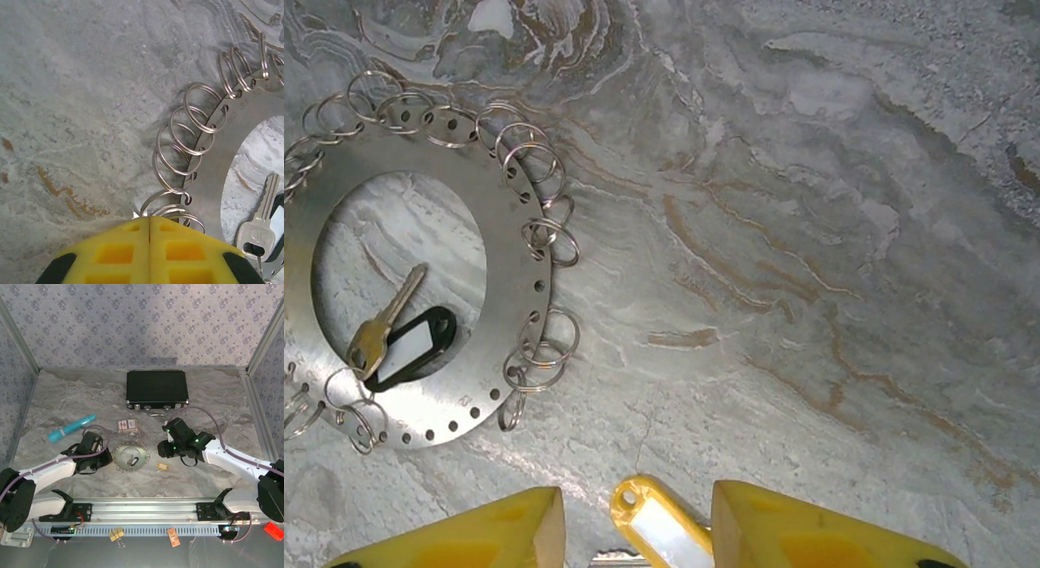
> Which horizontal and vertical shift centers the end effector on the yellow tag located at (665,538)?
10 mm to the right, then 71 mm down
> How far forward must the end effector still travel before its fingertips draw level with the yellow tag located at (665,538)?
Approx. 55 mm
